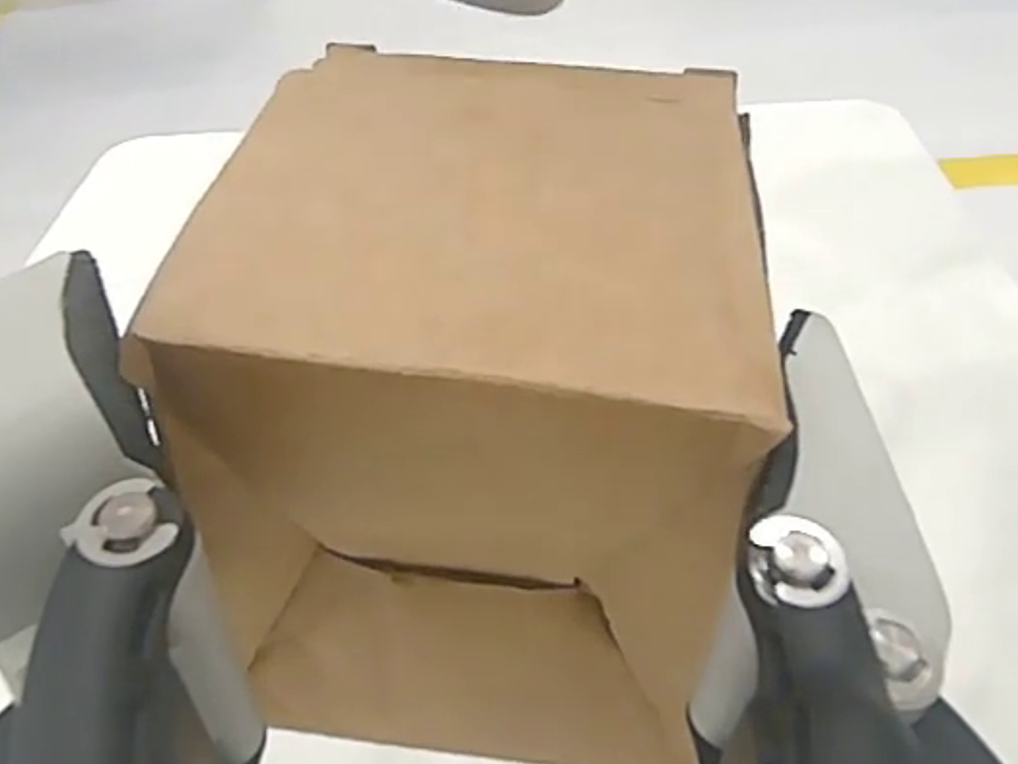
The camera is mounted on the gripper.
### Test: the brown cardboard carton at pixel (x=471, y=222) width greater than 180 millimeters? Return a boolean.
False

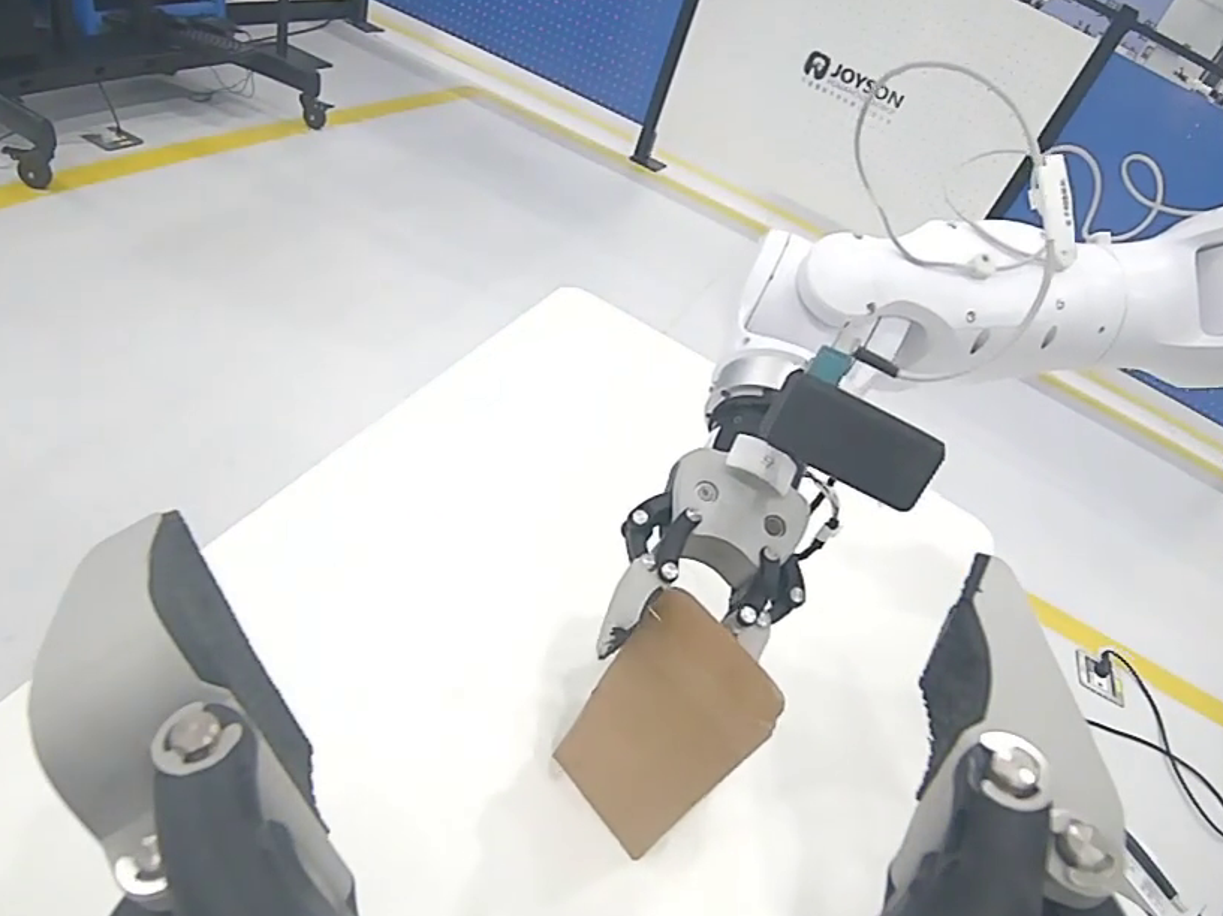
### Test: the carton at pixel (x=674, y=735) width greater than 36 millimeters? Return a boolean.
True

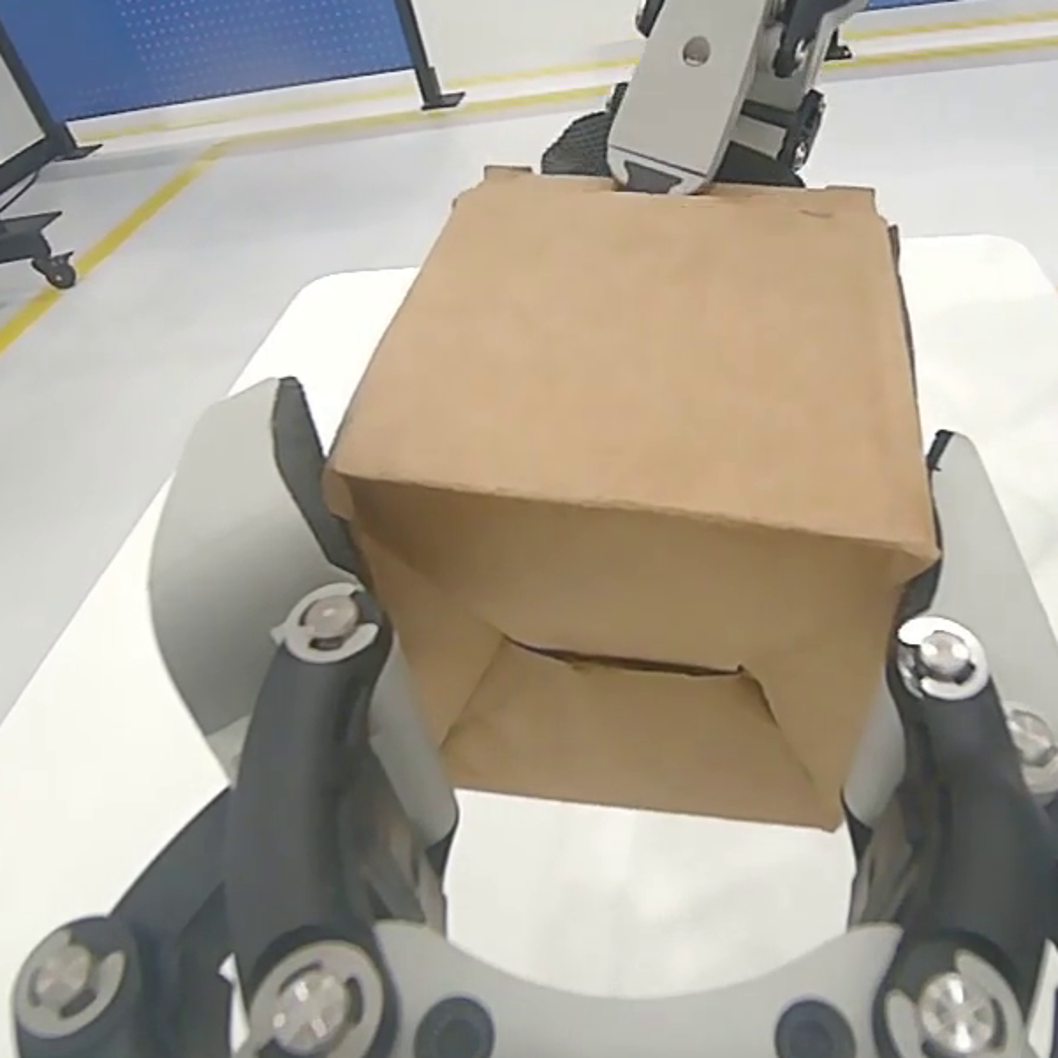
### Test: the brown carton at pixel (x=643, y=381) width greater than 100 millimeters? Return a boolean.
False

